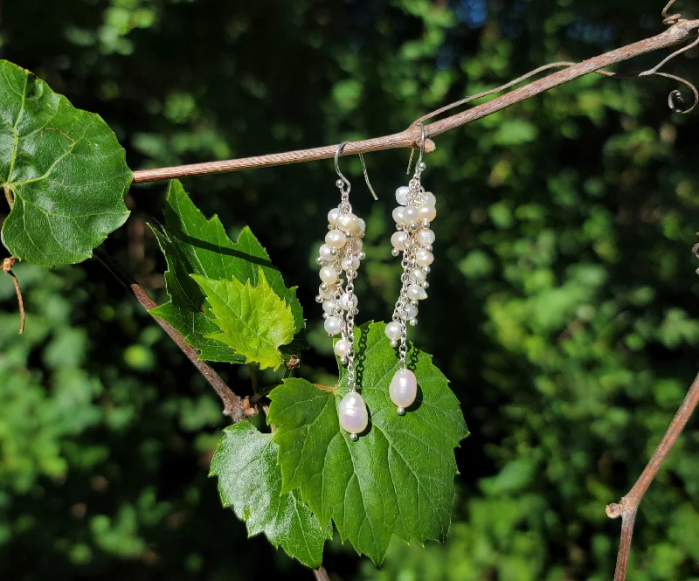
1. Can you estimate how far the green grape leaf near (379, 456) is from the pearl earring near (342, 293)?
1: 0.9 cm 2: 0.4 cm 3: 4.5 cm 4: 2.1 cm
3
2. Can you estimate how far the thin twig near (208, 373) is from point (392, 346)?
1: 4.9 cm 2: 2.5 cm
1
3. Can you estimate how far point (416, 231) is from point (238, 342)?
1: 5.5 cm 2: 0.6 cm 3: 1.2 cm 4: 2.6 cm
1
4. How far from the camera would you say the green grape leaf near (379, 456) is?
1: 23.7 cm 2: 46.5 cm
1
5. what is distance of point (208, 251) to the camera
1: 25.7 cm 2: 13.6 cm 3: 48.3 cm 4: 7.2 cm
1
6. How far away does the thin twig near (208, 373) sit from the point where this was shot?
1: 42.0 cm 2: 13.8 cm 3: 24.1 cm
3
